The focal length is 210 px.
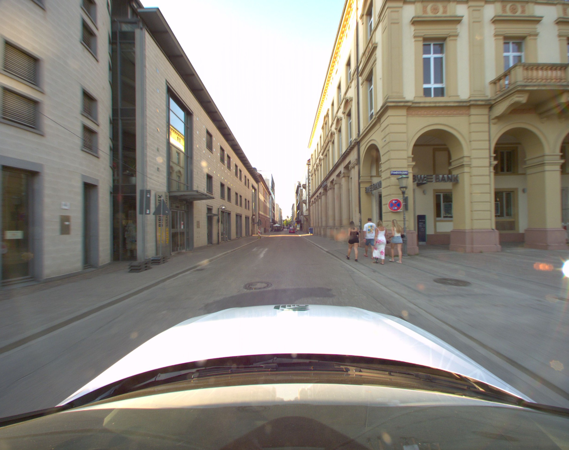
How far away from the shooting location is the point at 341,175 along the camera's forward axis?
18.2 m

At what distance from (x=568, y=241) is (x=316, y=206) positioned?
28.5m

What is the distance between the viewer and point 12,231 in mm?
5669

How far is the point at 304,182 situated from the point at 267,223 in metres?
20.4

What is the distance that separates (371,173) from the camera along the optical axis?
14.2m

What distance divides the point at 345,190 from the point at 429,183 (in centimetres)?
595

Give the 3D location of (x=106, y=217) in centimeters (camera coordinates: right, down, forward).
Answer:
(-736, -23, 861)

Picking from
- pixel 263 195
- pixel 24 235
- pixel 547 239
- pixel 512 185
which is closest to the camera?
pixel 24 235

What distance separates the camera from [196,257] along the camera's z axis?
11.1 metres

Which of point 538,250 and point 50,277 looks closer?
point 50,277

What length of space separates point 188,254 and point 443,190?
1696cm

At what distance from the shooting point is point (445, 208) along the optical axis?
14631 millimetres

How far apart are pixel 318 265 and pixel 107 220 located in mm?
8656

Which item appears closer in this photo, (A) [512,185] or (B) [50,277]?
(B) [50,277]

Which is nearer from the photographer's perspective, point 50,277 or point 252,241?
point 50,277

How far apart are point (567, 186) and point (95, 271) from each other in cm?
2673

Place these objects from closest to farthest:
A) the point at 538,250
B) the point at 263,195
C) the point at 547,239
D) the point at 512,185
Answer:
the point at 538,250
the point at 547,239
the point at 512,185
the point at 263,195

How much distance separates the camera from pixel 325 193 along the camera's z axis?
28.0 m

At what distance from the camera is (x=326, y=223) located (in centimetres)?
2805

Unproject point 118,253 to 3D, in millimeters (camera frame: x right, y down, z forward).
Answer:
(-8158, 1383, 10215)

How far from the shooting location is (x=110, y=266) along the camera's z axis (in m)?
8.48

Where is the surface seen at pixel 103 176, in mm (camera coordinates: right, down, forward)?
(-7307, -1857, 8433)

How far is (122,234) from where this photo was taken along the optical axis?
10100 mm
